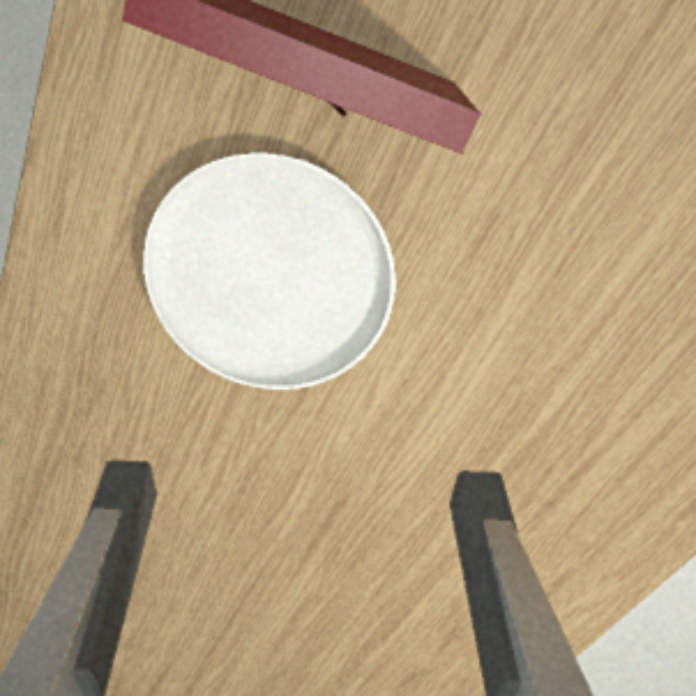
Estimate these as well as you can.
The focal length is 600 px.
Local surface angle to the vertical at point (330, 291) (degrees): 90°
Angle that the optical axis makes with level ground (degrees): 60°
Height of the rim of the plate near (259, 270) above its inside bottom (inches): 0.7 in
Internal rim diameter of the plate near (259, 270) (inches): 8.4 in
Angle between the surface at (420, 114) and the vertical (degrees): 90°
